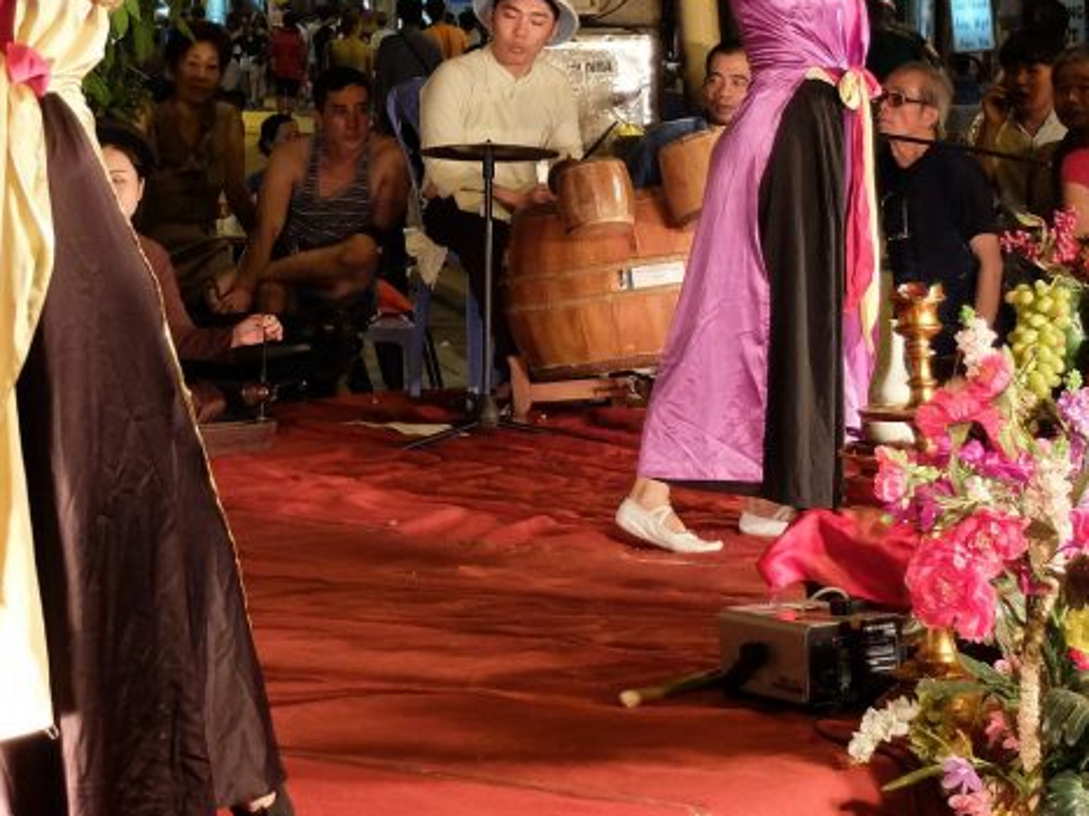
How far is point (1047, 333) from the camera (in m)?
3.707
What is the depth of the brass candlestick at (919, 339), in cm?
529.7
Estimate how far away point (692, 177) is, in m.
7.090
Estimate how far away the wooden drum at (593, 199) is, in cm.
711.7
